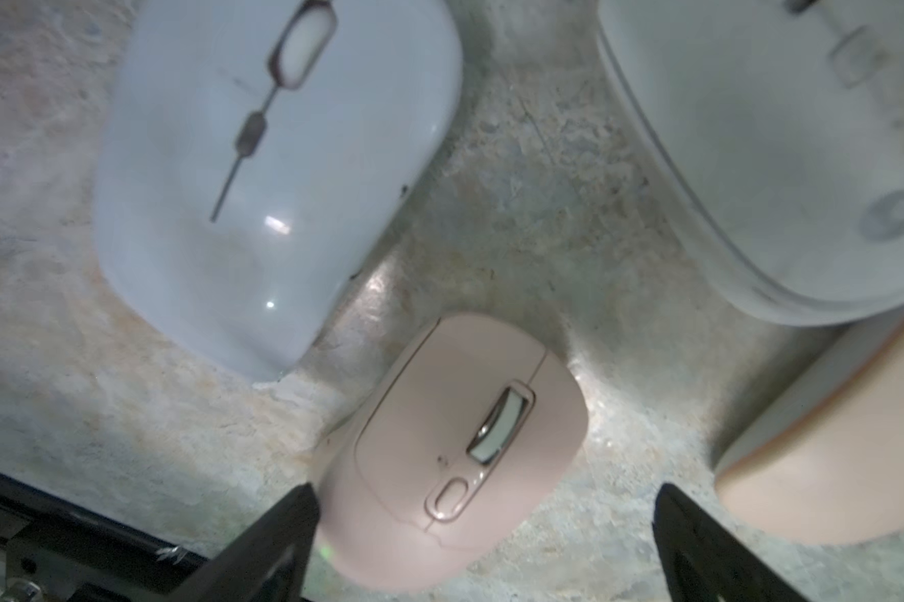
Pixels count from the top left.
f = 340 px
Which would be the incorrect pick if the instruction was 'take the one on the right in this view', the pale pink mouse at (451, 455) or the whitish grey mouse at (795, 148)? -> the pale pink mouse
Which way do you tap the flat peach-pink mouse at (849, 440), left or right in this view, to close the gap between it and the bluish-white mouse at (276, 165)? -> left
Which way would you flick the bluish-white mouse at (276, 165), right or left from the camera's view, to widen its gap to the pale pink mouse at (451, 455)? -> left
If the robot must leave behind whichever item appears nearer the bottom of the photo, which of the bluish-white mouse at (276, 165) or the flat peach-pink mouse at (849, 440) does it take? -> the bluish-white mouse
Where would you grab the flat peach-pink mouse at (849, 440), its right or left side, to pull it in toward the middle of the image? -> left
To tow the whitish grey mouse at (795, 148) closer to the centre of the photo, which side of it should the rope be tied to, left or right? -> left
